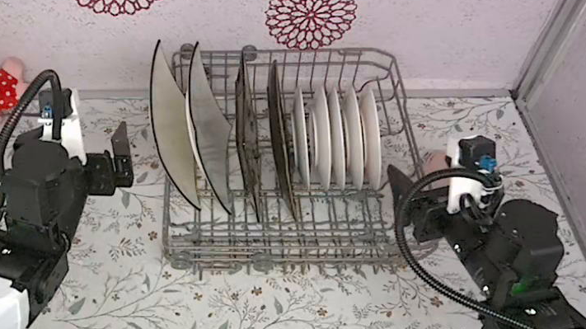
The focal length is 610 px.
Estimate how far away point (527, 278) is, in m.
0.613
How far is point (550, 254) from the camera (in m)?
0.590
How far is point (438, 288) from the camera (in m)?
0.609
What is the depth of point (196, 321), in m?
0.933
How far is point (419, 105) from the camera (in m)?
1.227
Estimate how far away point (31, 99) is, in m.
0.570
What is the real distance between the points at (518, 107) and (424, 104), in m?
0.202
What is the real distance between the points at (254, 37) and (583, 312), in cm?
72.1
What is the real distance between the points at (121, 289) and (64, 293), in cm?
8.9
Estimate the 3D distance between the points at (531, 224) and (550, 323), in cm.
9.7
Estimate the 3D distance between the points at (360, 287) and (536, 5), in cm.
63.0
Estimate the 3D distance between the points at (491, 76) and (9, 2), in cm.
95.9
